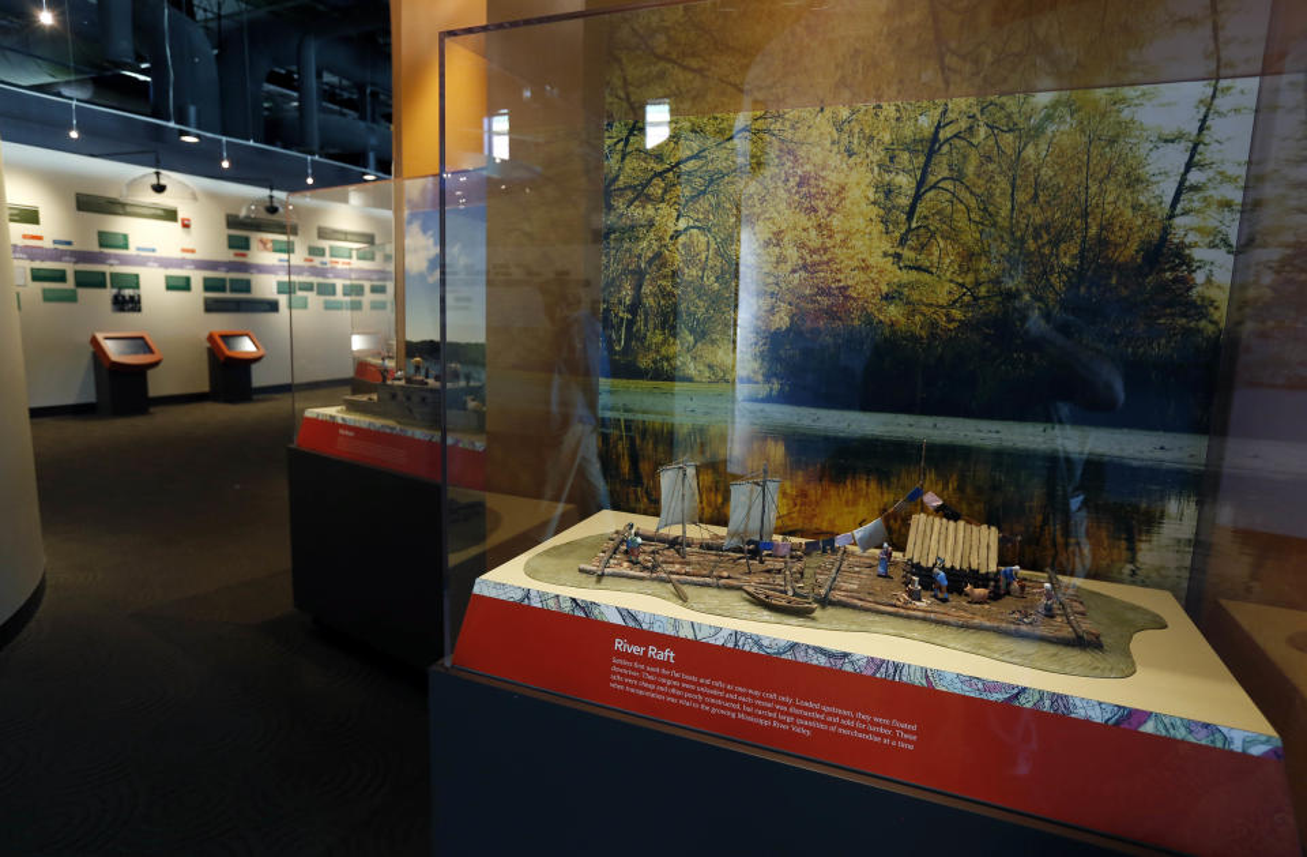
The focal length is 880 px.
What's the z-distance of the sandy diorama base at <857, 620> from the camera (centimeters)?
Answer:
The sandy diorama base at <857, 620> sits about 153.4 cm away.
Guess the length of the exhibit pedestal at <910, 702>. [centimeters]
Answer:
About 131.2 cm.
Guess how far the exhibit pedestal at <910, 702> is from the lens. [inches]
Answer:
The depth is 54.9 in.
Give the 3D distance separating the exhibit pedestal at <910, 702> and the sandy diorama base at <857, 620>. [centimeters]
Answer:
Roughly 17.8 cm.
